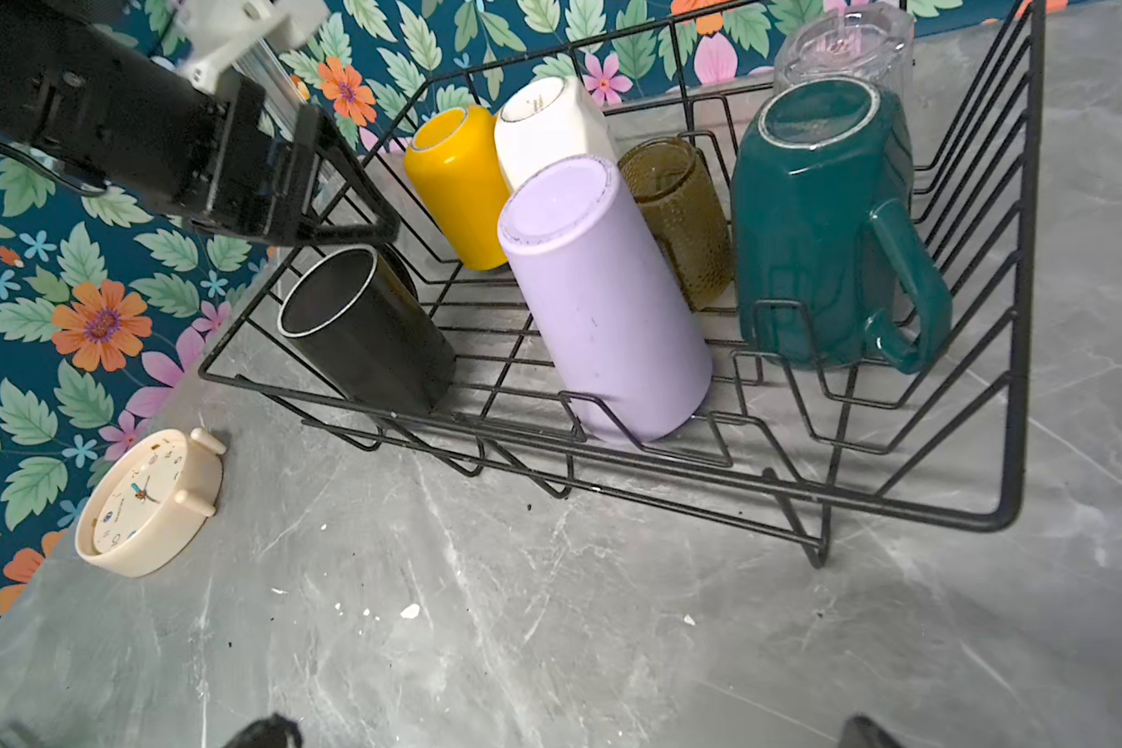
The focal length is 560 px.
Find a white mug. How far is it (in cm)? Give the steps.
Pixel: (548, 121)
Edge pixels: (496, 142), (601, 112)
Size in the image = √((601 - 496)² + (142 - 112)²) = 109 px
Actual size ≈ 6.8 cm
Distance = focal length · actual size / size in the image = 560 · 6.8 / 109 = 34.9 cm
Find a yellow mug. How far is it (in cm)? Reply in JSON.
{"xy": [454, 170], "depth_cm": 41.6}
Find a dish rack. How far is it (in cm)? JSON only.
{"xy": [854, 416], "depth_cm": 30.9}
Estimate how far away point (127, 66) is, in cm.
25.0
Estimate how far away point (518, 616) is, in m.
0.33
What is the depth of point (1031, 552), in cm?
24.4
